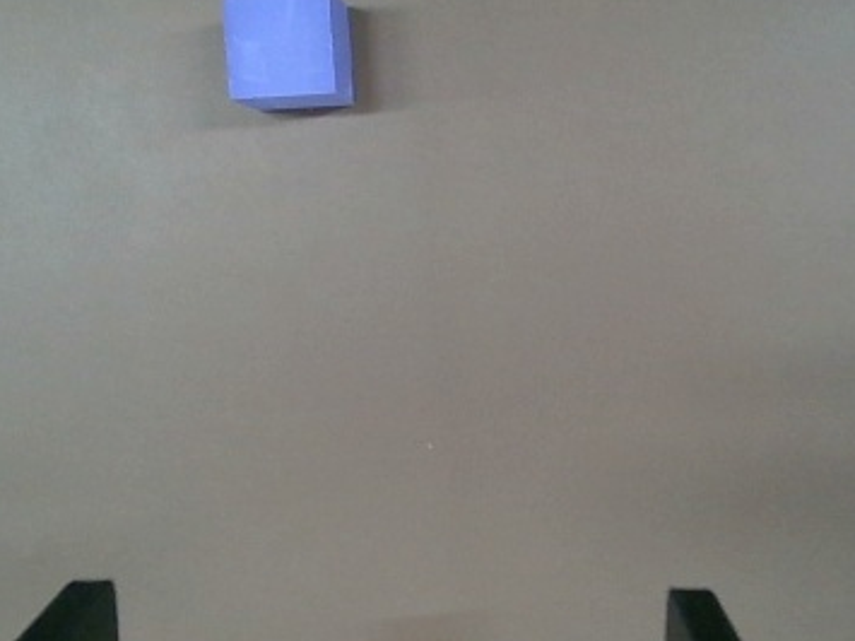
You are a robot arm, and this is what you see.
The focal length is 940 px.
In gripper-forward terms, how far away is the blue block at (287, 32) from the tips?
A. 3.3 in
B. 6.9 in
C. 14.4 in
C.
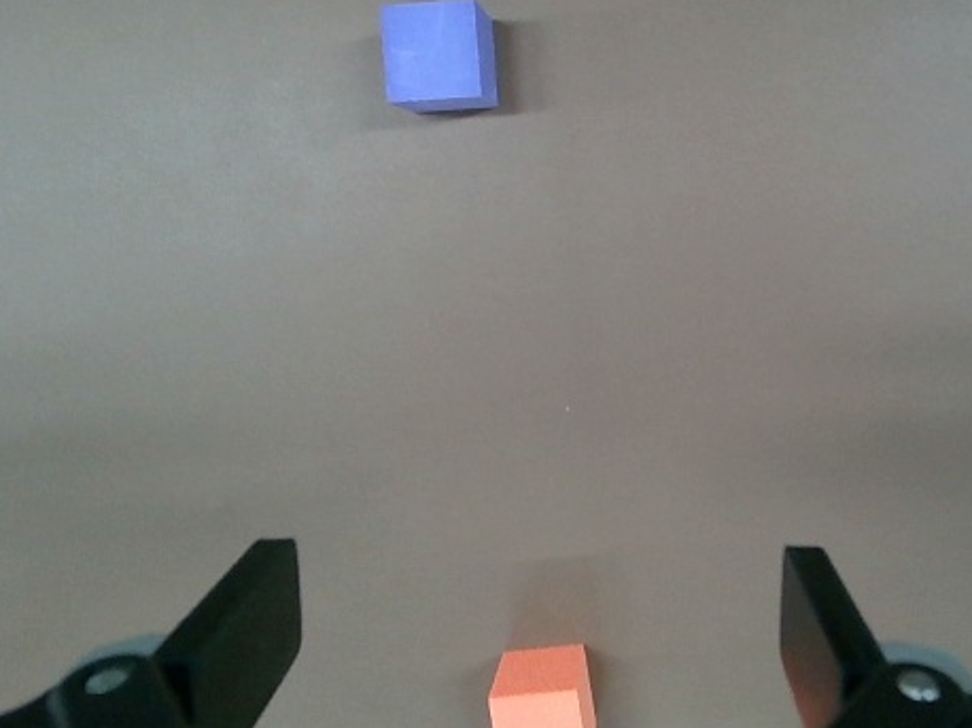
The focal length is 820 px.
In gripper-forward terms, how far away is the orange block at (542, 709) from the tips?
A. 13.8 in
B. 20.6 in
A.
